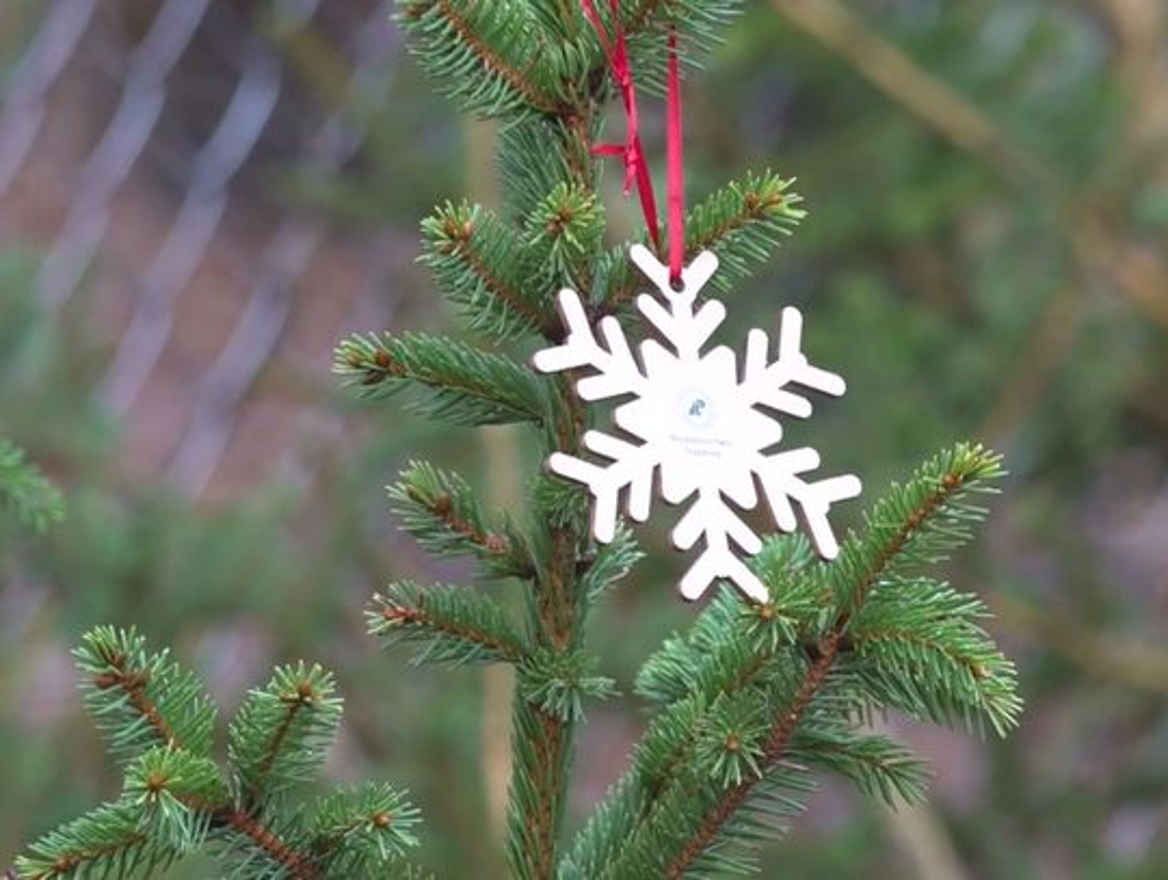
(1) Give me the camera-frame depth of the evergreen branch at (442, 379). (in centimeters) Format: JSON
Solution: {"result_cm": 69.0}
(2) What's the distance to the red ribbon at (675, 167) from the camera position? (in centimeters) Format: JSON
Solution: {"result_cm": 73.4}
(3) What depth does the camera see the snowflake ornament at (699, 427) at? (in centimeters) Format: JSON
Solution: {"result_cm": 69.3}
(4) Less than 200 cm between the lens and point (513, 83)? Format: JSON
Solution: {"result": true}
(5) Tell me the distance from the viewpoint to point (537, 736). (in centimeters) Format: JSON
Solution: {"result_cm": 70.5}
